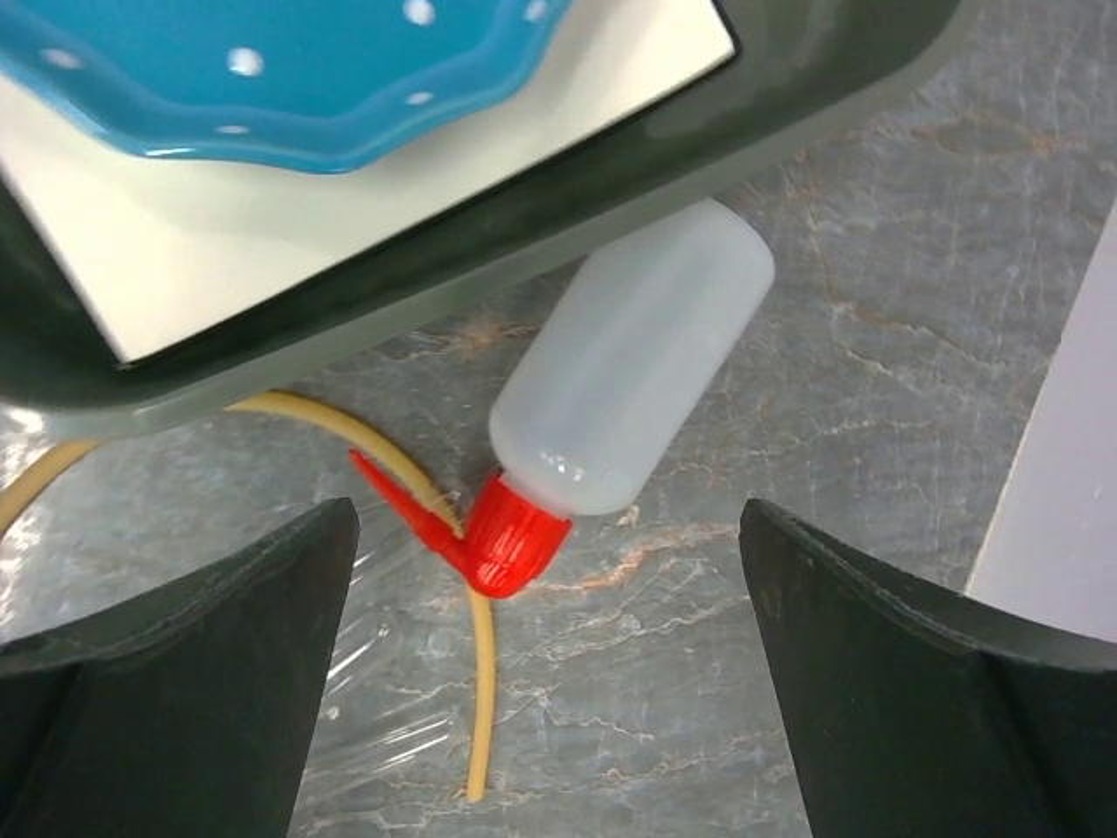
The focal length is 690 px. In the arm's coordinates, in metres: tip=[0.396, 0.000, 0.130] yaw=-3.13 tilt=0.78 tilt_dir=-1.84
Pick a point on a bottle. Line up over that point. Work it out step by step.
Bottle: pixel (657, 306)
Spot straight below the gripper: (469, 440)
Gap right in the image ≈ 0.054 m
Gap up in the image ≈ 0.048 m
Image right, in the arm's axes = (cos(yaw), sin(yaw)) = (cos(-3.13), sin(-3.13)) = (-1.000, -0.012)
Image up, in the arm's axes = (-sin(yaw), cos(yaw)) = (0.012, -1.000)
Move = gap right · image right + gap up · image up = 0.054 · (-1.000, -0.012) + 0.048 · (0.012, -1.000) = (-0.053, -0.049) m
Goal = tip + move = (0.396, 0.000) + (-0.053, -0.049) = (0.343, -0.049) m
Distance to move = √((-0.053)² + (-0.049)²) = 0.072 m
Lined up already (within 0.02 m)? 0.072 ≥ 0.02, so no
